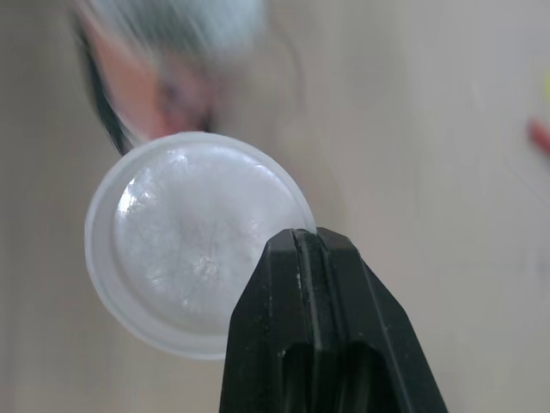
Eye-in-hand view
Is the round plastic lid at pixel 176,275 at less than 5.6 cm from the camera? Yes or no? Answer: no
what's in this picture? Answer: A wrist-camera view of a black gripper at the edge of a round, pale translucent lid or dish, with a blurry beige-grey surface behind.
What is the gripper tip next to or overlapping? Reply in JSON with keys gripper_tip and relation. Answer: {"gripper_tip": "round whitish translucent disc", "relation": "overlapping its lower right edge in the view"}
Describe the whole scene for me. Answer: A black gripper reaches in from the bottom edge, with its tip at a round, whitish translucent lid or shallow dish. Behind it is a plain beige-grey surface, out of focus. There's a blurry object with pale, reddish and dark parts at the upper left, and a small red thing at the right edge.
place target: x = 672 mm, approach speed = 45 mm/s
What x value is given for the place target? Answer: The place target's x is 672 mm.
